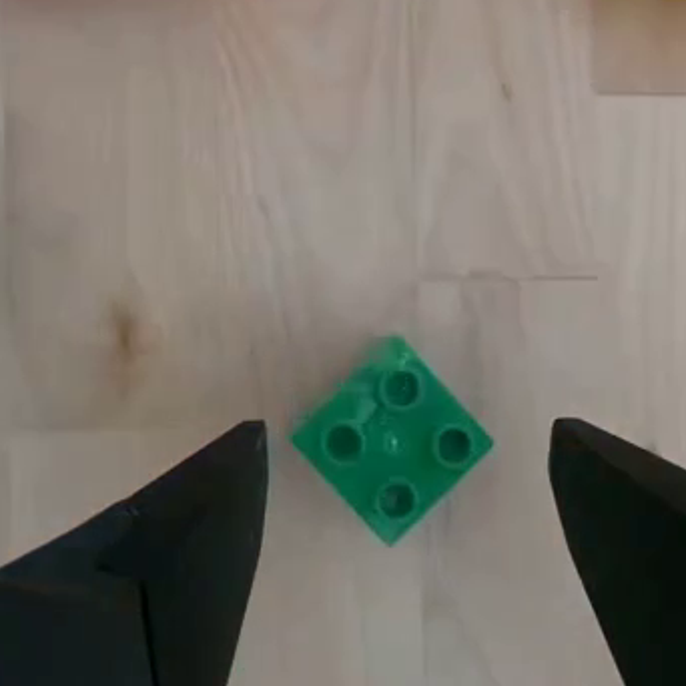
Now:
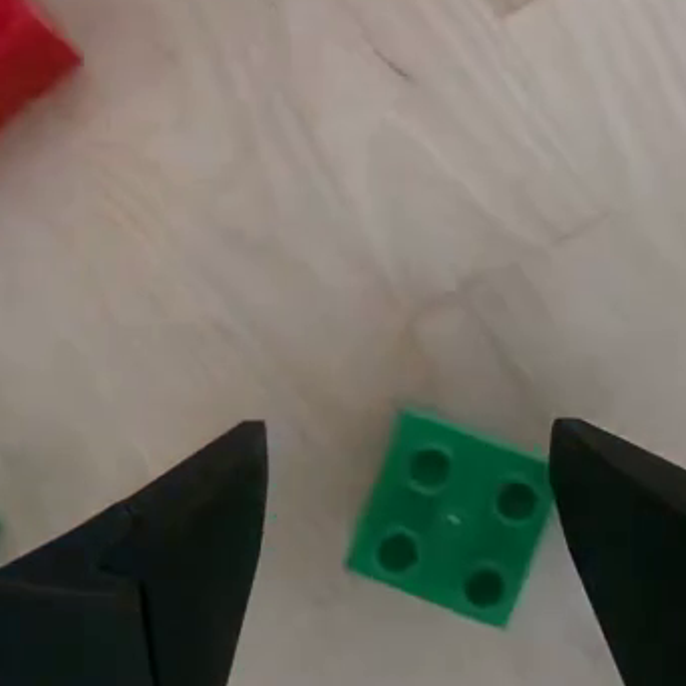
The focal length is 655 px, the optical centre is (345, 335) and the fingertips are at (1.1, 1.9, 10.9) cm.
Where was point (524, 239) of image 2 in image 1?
[532, 264]
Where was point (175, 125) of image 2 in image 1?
[312, 25]
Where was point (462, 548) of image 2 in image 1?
[394, 465]
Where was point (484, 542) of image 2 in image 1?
[415, 468]
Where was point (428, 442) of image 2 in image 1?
[409, 368]
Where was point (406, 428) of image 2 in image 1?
[393, 352]
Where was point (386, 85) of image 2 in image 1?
[489, 94]
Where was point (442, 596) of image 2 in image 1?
[355, 495]
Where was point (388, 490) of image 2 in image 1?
[355, 390]
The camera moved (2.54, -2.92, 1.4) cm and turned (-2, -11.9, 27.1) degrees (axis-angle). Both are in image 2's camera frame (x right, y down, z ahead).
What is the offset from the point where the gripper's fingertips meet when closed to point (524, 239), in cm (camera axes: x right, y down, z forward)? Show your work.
In image 1: (532, 264)
Lens distortion: small
Corrected for the turn = (532, 264) rotated by (2, 11.9, -27.1) degrees = (622, 117)
Disparity in y = 117 − 239 = -122 px
Pixels from centre = 117 − 335 = -218 px
Depth = (focal length × move down − pixels from centre × move ahead) / disparity = (655 × (-2.92) − (-218) × 1.4) / (-122) = (-1912.6 − (-305.2)) / (-122) = -1607.4 / (-122) = 13.2 cm
Right of the camera = (x − centre x) × depth / focal length = (524 − 345) × 13.2 / 655 = 3.6 cm
Down from the camera = (y − centre y) × depth / focal length = (239 − 335) × 13.2 / 655 = -1.9 cm
Offset = (right, down, depth) − fingertips = (3.6, -1.9, 13.2) − (1.1, 1.9, 10.9) = (2.5, -3.8, 2.3) cm
Between the fingers? no
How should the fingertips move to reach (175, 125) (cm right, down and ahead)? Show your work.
In image 1: (312, 25)
Lens distortion: small
Corrected for the turn = (312, 25) rotated by (2, 11.9, -27.1) degrees = (300, 19)
Disparity in x = 300 − 175 = 125 px
Pixels from centre = 300 − 345 = -45 px
Depth = (focal length × move right − pixels from centre × move ahead) / disparity = (655 × 2.54 − (-45) × 1.4) / 125 = (1663.7 − (-63)) / 125 = 1726.7 / 125 = 13.8 cm
Right of the camera = (x − centre x) × depth / focal length = (175 − 345) × 13.8 / 655 = -3.6 cm
Down from the camera = (y − centre y) × depth / focal length = (125 − 335) × 13.8 / 655 = -4.4 cm
Offset = (right, down, depth) − fingertips = (-3.6, -4.4, 13.8) − (1.1, 1.9, 10.9) = (-4.7, -6.3, 2.9) cm
Between the fingers? no
